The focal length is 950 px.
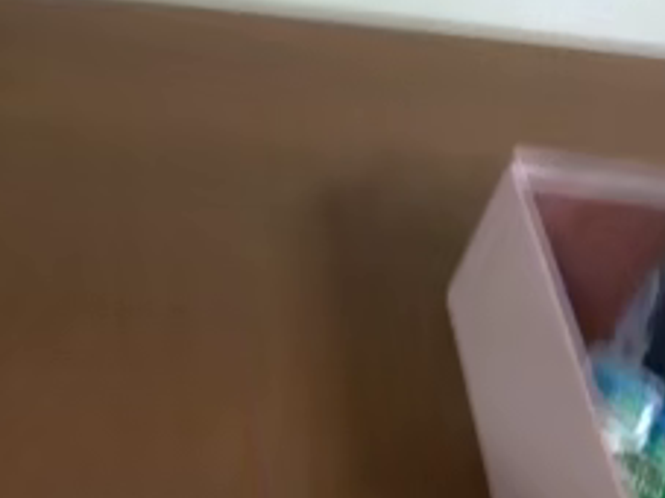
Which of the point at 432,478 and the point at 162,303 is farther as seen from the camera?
the point at 162,303

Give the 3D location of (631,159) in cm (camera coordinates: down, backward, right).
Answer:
(-5.6, -61.9, 18.6)

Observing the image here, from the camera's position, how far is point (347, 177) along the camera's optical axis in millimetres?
546

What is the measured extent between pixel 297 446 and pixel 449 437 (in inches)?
2.77

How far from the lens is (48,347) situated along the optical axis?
41.4cm

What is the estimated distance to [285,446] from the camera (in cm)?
40.6

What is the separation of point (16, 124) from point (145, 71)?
9.4 centimetres

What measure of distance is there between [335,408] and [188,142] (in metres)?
0.191

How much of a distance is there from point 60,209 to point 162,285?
0.072 metres

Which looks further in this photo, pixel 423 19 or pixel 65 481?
pixel 423 19

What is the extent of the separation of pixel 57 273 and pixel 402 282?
17.4 cm

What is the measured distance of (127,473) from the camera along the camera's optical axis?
379 mm

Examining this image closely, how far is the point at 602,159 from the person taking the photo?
611 millimetres

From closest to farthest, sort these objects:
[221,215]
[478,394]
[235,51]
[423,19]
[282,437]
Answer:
[282,437], [478,394], [221,215], [235,51], [423,19]

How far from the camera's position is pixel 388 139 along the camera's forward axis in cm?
58.0

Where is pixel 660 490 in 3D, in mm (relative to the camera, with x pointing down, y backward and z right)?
(100, -403, 134)

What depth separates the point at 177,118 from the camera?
55.1 cm

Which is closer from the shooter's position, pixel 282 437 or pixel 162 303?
pixel 282 437

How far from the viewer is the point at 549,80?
67.0 cm

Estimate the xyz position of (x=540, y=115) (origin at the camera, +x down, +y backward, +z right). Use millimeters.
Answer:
(-86, -634, 133)

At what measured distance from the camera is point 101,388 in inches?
15.95

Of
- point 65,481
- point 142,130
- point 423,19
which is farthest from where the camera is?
point 423,19

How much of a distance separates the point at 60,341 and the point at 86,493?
7.9 cm
